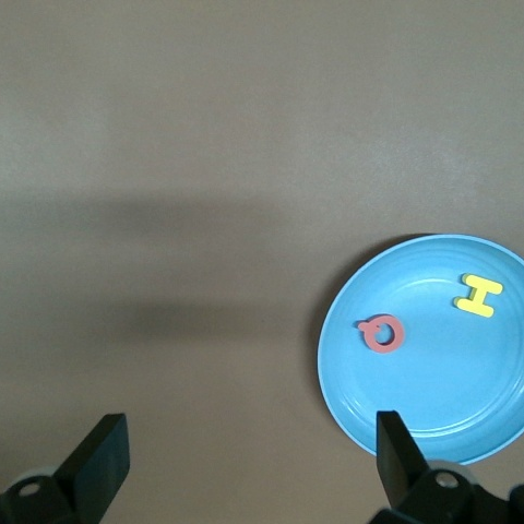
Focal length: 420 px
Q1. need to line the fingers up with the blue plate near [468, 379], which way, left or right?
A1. right

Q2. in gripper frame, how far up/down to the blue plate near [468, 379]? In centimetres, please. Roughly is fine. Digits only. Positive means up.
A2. -6

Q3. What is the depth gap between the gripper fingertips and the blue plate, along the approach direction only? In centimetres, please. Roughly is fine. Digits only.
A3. 19

